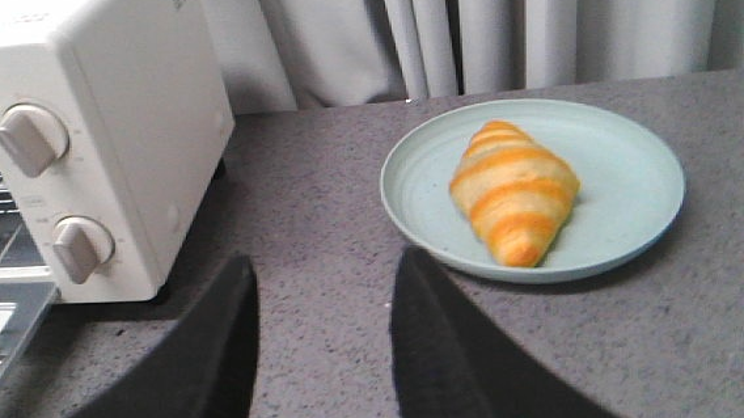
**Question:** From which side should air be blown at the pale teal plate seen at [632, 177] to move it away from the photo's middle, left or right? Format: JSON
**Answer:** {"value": "left"}

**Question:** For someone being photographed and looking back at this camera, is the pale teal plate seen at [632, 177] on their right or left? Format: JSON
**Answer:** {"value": "left"}

